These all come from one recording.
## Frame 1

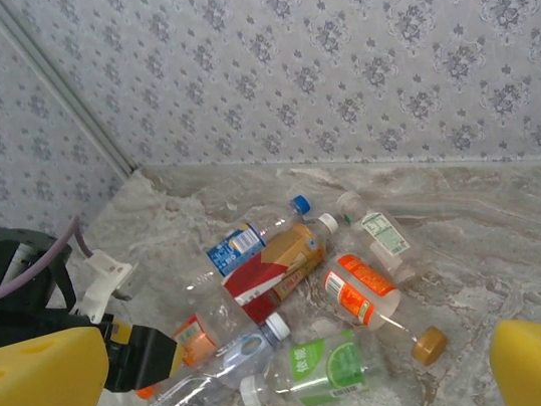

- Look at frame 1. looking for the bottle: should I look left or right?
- right
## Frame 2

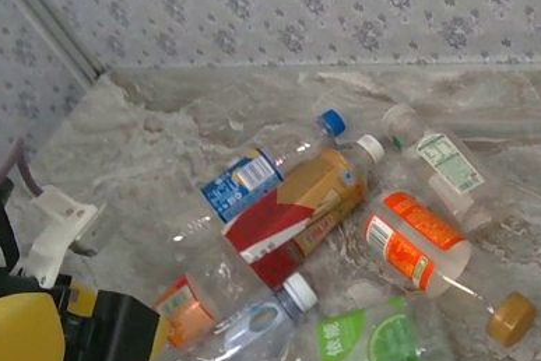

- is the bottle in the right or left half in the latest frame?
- right
